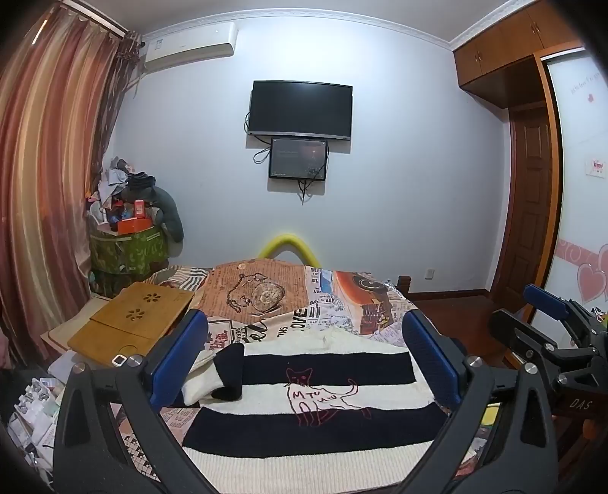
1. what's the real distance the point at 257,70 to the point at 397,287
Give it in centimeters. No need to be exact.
About 183 centimeters.
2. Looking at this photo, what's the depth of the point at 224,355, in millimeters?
About 398 millimeters.
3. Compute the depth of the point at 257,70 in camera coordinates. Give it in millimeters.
About 1416 millimeters.
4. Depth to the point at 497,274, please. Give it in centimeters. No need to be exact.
About 178 centimeters.
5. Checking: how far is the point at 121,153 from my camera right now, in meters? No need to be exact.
About 1.50 meters.
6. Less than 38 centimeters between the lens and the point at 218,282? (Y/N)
N.
